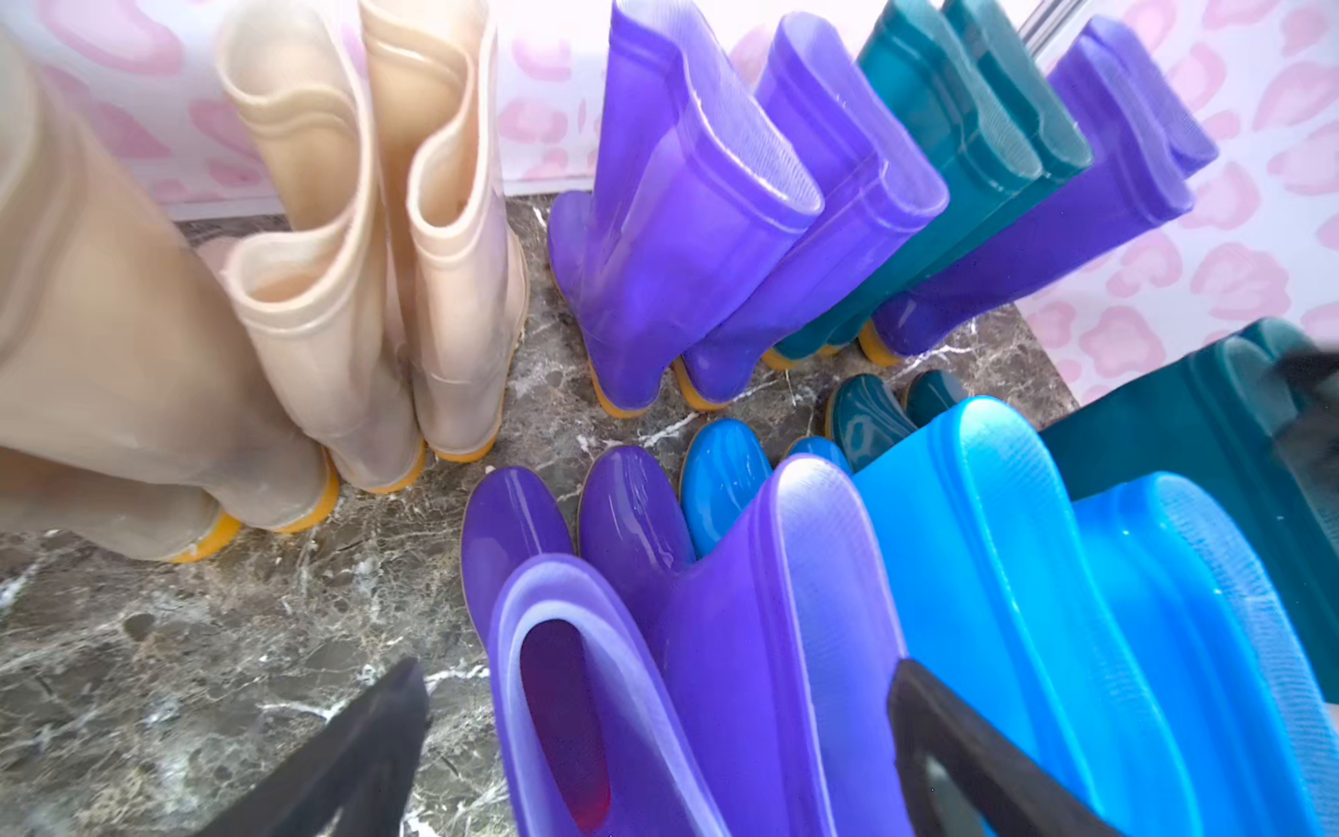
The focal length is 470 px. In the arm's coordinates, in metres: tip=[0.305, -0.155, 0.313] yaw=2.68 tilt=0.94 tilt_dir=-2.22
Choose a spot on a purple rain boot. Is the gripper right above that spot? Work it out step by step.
Purple rain boot: pixel (704, 201)
Where the gripper would land: (624, 677)
Error right in the image ≈ 0.039 m
Error up in the image ≈ 0.197 m
Image right, in the arm's axes = (cos(yaw), sin(yaw)) = (cos(2.68), sin(2.68)) = (-0.895, 0.445)
Image up, in the arm's axes = (-sin(yaw), cos(yaw)) = (-0.445, -0.895)
Move = error right × image right + error up × image up = 0.039 × (-0.895, 0.445) + 0.197 × (-0.445, -0.895) = (-0.123, -0.159) m
Target = tip + move = (0.305, -0.155) + (-0.123, -0.159) = (0.182, -0.314) m
Length of the move = √((-0.123)² + (-0.159)²) = 0.201 m
Lined up (within 0.02 m)? 0.201 ≥ 0.02, so no
